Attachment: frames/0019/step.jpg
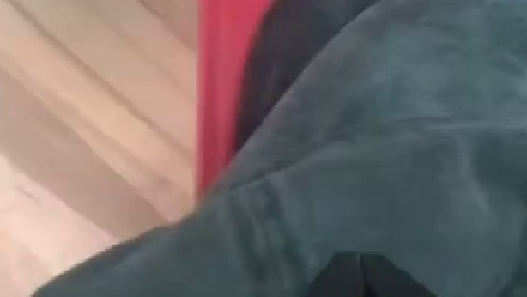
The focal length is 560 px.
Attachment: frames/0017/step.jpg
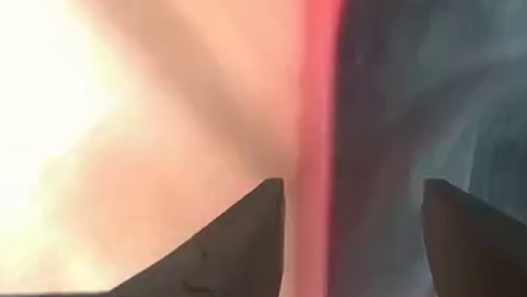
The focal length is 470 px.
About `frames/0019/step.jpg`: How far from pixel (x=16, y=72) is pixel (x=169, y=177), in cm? Straight line: 7.7 centimeters.
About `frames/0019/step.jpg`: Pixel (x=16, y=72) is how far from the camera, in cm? About 24.5 centimeters from the camera.
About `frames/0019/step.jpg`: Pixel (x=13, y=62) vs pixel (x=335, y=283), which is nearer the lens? Pixel (x=335, y=283), I think.
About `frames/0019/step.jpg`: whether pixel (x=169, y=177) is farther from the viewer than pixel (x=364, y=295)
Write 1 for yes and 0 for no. 1
